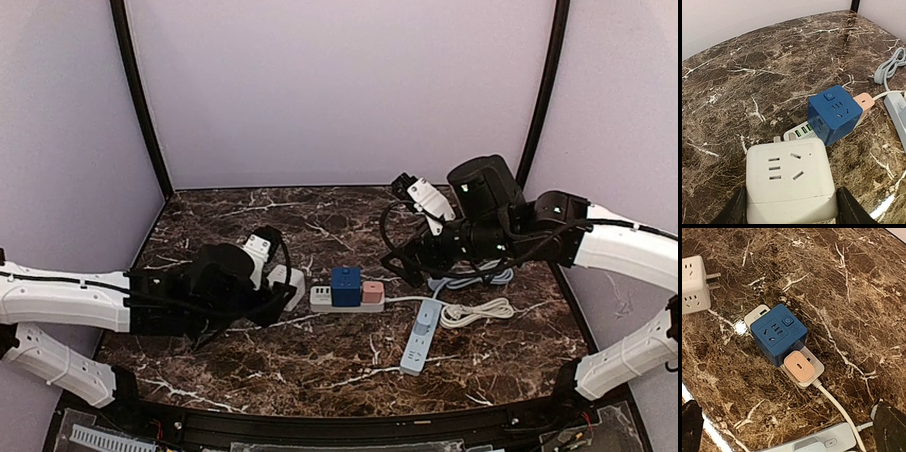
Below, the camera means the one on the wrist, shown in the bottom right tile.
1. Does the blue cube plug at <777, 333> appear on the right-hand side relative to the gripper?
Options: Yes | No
No
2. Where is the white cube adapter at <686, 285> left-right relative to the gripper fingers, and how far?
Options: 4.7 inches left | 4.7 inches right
4.7 inches left
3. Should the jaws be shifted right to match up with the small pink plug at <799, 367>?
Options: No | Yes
Yes
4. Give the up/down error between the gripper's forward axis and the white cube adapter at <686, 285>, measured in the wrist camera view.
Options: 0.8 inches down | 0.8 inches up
0.8 inches up
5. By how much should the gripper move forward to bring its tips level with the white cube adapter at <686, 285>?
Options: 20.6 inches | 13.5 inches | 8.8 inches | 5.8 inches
5.8 inches
